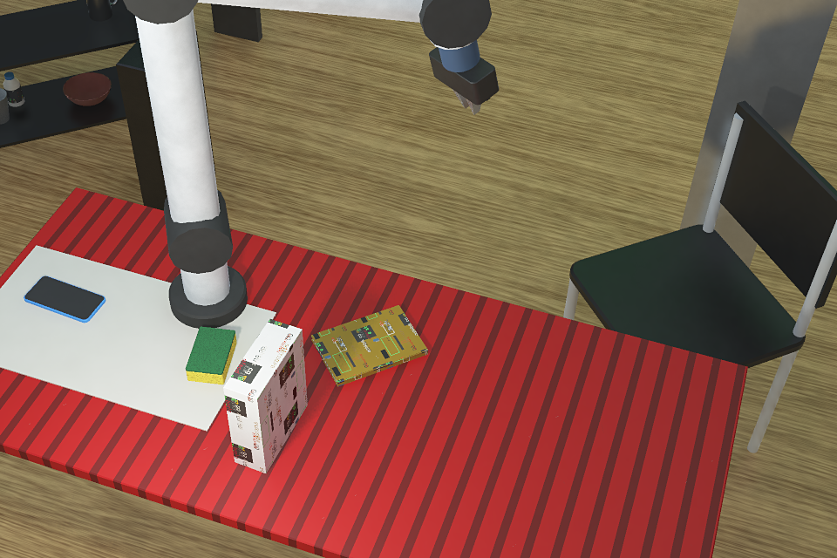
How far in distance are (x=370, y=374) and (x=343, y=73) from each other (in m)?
2.26

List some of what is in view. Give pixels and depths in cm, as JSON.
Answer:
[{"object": "box", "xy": [267, 395], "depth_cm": 179.2}, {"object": "book", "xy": [369, 345], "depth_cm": 208.2}]

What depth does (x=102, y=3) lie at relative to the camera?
372.8cm

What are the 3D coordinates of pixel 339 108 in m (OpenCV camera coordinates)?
(-0.273, -0.590, 3.968)

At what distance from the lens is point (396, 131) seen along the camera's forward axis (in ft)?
12.76

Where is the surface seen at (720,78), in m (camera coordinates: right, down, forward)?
(0.742, -0.493, 2.813)

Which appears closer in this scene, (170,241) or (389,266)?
(170,241)

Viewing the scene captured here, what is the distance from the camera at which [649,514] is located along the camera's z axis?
6.110ft

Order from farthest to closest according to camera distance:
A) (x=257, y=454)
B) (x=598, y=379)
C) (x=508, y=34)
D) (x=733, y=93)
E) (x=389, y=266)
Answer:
(x=508, y=34)
(x=389, y=266)
(x=733, y=93)
(x=598, y=379)
(x=257, y=454)

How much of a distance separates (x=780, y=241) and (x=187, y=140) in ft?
4.79

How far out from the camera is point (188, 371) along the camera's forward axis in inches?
79.00

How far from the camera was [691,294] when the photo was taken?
2.76 metres

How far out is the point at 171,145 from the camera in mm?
1836

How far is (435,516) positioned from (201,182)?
0.67m

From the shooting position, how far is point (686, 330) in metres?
2.67

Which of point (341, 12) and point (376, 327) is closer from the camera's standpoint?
point (341, 12)

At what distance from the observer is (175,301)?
6.927 ft

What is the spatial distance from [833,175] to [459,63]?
7.661 feet
